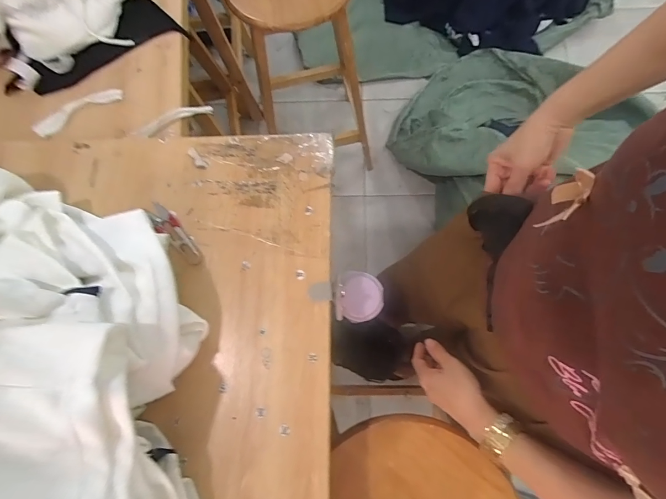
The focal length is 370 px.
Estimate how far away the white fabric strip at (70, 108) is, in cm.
55.7
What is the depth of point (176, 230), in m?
0.44
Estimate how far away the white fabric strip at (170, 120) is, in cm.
55.4
